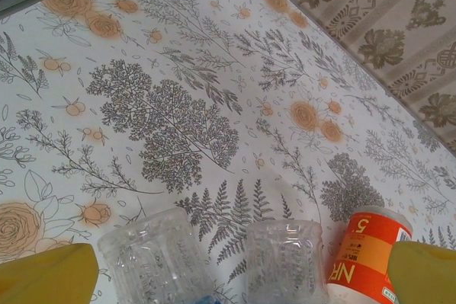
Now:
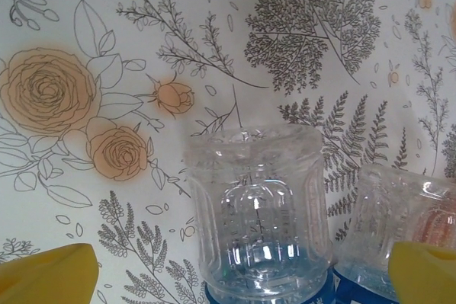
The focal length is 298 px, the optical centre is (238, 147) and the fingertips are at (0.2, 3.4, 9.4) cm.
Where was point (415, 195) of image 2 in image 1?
[276, 235]
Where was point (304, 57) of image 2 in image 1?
[186, 166]
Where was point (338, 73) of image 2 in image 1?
[214, 170]
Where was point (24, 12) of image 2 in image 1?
out of view
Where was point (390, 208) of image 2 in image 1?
[265, 251]
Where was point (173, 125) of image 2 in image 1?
[97, 232]
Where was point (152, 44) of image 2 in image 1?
[77, 184]
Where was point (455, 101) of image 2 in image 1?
[318, 165]
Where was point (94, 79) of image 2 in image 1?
[39, 215]
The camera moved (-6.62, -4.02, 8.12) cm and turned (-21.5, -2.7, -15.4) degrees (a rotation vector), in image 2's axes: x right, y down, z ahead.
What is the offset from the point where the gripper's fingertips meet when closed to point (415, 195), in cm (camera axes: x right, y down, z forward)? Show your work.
Same point in image 1: (276, 235)
Lens distortion: small
Corrected for the turn = (276, 235) rotated by (21.5, 2.7, 15.4) degrees = (279, 131)
Disparity in x = 279 − 415 = -136 px
Pixels from centre = 279 − 238 = 41 px
Depth = (focal length × move right − pixels from centre × move ahead) / disparity = (298 × (-6.62) − 41 × 8.12) / (-136) = (-1972.76 − 332.92) / (-136) = -2305.68 / (-136) = 17.0 cm
Right of the camera ≈ 10.3 cm
Down from the camera ≈ 2.7 cm
From the fingertips = (right, down, depth) − fingertips = (10.3, 2.7, 17.0) − (0.2, 3.4, 9.4) = (10.1, -0.7, 7.6) cm
Is that point where the fingertips would close? no
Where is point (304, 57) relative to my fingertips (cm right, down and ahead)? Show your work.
Same point in image 1: (186, 166)
Lens distortion: small
Corrected for the turn = (186, 166) rotated by (21.5, 2.7, 15.4) degrees = (210, 39)
Disparity in x = 210 − 304 = -94 px
Pixels from centre = 210 − 238 = -28 px
Depth = (focal length × move right − pixels from centre × move ahead) / disparity = (298 × (-6.62) − (-28) × 8.12) / (-94) = (-1972.76 − (-227.36)) / (-94) = -1745.4 / (-94) = 18.6 cm
Right of the camera = (x − centre x) × depth / focal length = (304 − 238) × 18.6 / 298 = 4.1 cm
Down from the camera = (y − centre y) × depth / focal length = (57 − 147) × 18.6 / 298 = -5.6 cm
From the fingertips = (right, down, depth) − fingertips = (4.1, -5.6, 18.6) − (0.2, 3.4, 9.4) = (3.9, -9.0, 9.2) cm
Is that point where the fingertips would close? no
